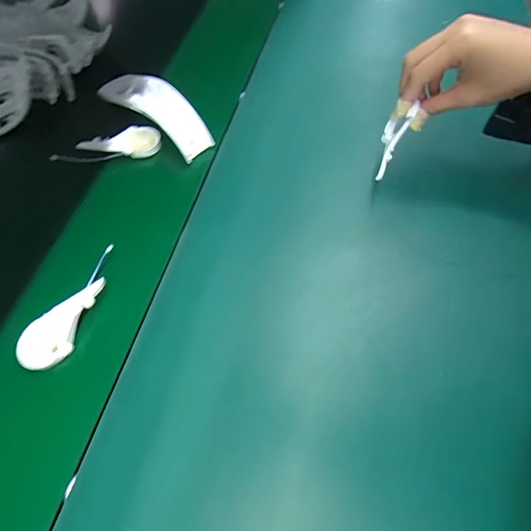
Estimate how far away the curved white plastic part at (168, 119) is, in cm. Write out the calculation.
Edge pixels: (117, 77), (209, 147)
Actual size ≈ 15.2 cm
Size in pixels = √((209 - 117)² + (147 - 77)²) = 116 px
Focal length ≈ 350 px
Distance from the camera = focal length · actual size / size in pixels = 350 · 15.2 / 116 = 45.9 cm
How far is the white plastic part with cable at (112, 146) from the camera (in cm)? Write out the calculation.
Edge pixels: (49, 157), (160, 148)
Actual size ≈ 14.3 cm
Size in pixels = √((160 - 49)² + (157 - 148)²) = 111 px
Distance from the camera = focal length · actual size / size in pixels = 350 · 14.3 / 111 = 45.1 cm
